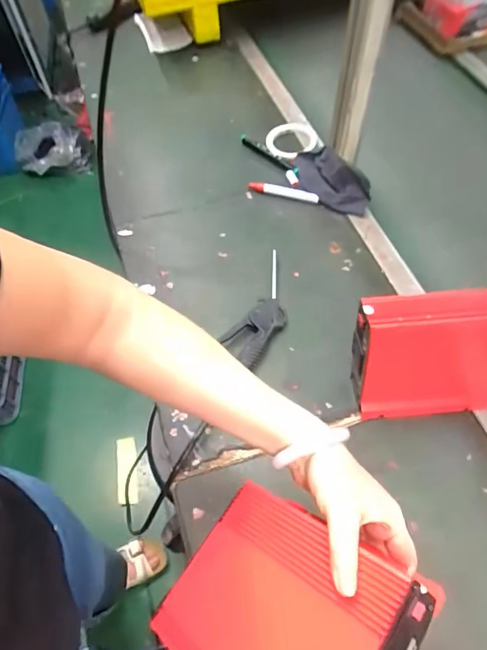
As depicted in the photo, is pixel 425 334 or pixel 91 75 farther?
pixel 91 75

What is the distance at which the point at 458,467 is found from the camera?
0.55 m

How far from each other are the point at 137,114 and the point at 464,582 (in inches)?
42.37

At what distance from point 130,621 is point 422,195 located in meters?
1.30

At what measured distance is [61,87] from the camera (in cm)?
186.8

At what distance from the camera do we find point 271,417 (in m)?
0.38

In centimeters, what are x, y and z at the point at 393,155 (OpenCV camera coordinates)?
(35.7, -40.4, 108.5)

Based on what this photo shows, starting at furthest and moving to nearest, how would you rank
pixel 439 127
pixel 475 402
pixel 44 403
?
pixel 44 403, pixel 439 127, pixel 475 402

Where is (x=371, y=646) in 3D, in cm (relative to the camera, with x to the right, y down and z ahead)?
(8.1, 20.4, 29.0)

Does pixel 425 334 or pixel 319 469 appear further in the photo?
pixel 425 334

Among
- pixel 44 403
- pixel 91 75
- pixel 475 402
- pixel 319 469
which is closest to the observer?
pixel 319 469

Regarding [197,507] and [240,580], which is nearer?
[240,580]

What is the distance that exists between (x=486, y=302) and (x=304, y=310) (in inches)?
10.09

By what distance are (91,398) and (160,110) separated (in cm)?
85.7

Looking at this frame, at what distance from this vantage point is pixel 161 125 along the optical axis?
3.526 ft

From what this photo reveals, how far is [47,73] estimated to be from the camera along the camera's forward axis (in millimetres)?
1689

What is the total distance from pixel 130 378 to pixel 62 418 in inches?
46.93

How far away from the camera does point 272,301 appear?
690mm

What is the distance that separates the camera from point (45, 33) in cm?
156.3

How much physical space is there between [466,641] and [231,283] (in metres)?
0.52

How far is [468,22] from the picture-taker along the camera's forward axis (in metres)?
0.94

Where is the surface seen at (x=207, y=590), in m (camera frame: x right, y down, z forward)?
(-0.029, 0.219, 0.377)

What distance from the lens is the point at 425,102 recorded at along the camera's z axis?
103.0 centimetres
